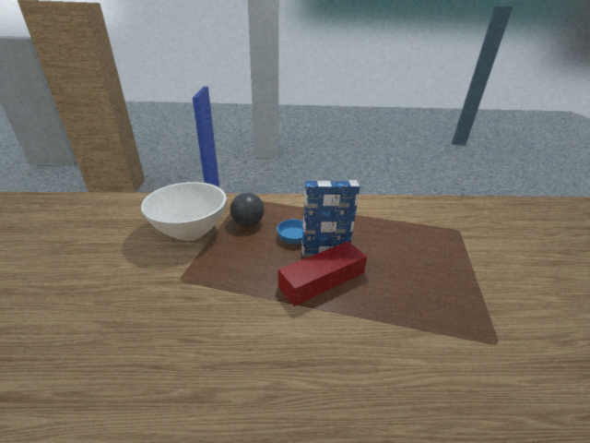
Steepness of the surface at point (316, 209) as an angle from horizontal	90 degrees
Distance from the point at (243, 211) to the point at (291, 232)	10.4 cm
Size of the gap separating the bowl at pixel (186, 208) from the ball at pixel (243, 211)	1.4 cm
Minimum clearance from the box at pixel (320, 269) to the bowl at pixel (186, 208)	16.1 cm
